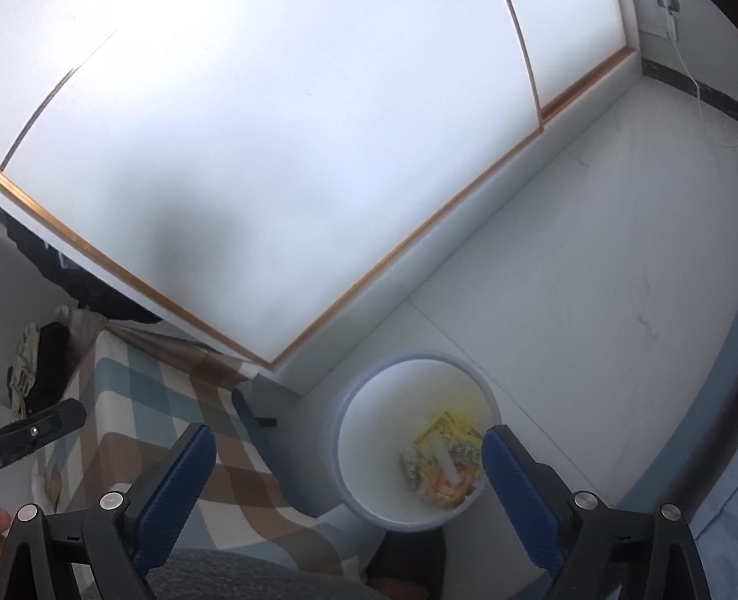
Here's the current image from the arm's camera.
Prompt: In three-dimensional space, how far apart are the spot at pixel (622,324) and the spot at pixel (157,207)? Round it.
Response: 73cm.

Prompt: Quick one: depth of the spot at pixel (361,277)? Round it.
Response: 61cm.

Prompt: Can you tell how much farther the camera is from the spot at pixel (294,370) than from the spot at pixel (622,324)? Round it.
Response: 16cm.

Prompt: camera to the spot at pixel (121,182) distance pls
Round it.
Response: 31cm.

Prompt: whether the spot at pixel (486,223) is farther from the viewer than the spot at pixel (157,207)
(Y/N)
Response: Y.

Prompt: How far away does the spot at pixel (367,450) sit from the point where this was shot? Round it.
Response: 43cm.

